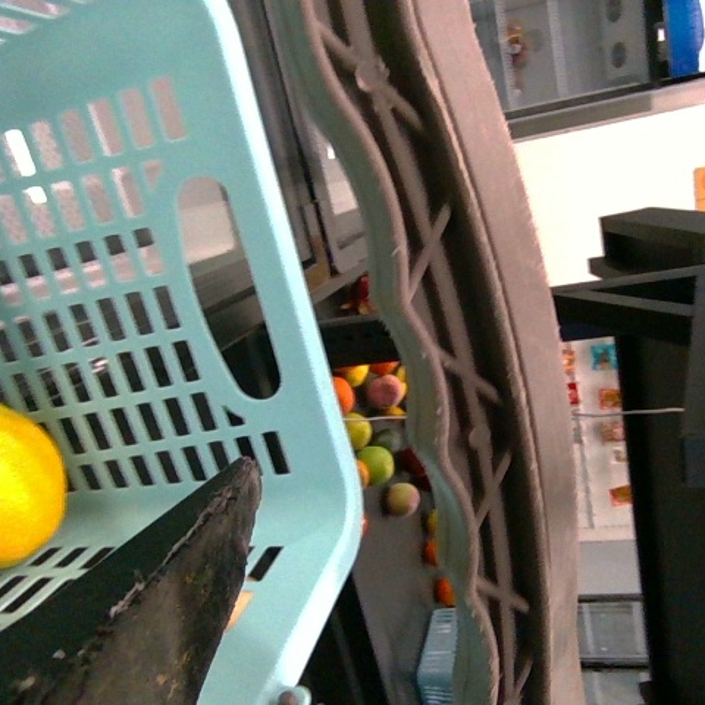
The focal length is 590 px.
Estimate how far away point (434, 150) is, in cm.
7.2
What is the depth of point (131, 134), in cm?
26.1
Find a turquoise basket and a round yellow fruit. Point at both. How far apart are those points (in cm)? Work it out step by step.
Turquoise basket: pixel (147, 293), depth: about 28.3 cm
Round yellow fruit: pixel (11, 485), depth: about 26.5 cm
Gap in the image plane: about 10.5 cm
Depth gap = 28.3 - 26.5 = 1.8 cm
Distance = sqrt(gap in the image plane^2 + depth gap^2) = sqrt(10.5^2 + 1.8^2) = 10.7 cm
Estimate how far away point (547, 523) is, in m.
0.08
